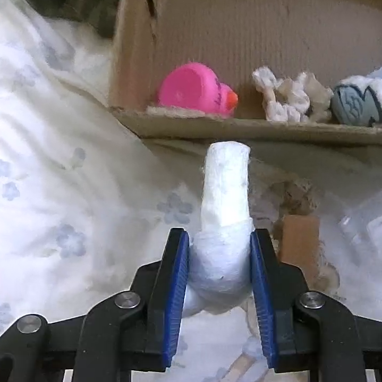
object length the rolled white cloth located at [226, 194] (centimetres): 6.6
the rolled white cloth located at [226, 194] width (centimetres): 1.9
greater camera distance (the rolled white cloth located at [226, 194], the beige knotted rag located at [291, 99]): beige knotted rag
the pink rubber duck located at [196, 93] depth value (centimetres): 19.6
